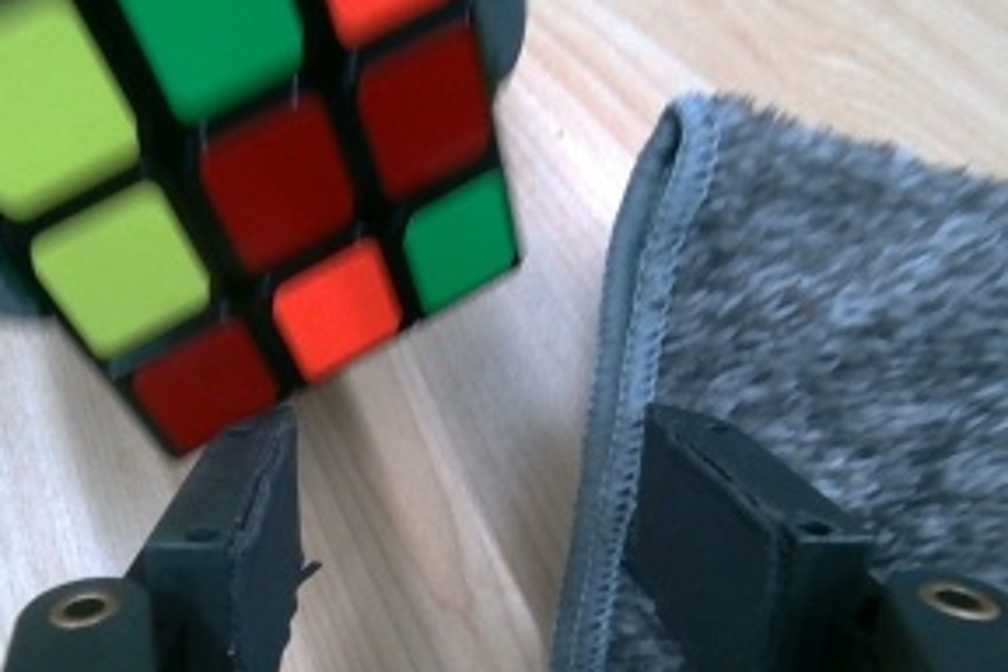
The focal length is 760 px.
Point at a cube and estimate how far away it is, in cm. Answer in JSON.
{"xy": [243, 183], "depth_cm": 8.7}
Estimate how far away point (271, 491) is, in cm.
7.9
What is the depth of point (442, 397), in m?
0.151
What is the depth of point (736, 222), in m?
0.108
